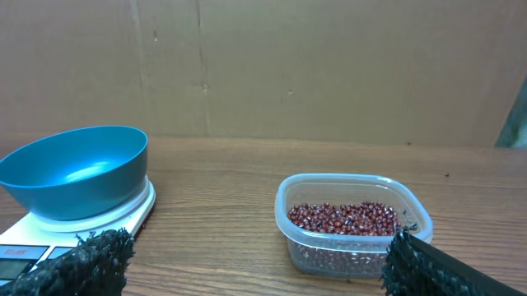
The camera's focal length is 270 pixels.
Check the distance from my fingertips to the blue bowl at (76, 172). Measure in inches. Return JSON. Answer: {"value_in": 16.3}
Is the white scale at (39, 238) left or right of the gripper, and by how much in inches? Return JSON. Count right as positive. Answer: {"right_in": -10.4}
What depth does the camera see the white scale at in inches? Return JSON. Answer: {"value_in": 12.3}
